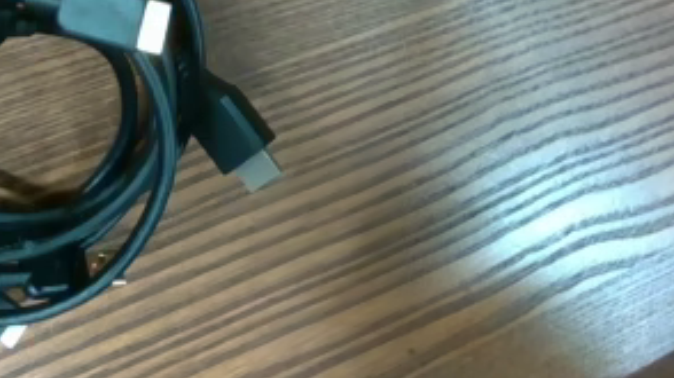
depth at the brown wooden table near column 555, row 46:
31.9 centimetres
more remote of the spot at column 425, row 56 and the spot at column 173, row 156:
The spot at column 425, row 56
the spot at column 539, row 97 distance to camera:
32.2 centimetres
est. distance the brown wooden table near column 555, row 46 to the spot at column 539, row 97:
2.2 centimetres
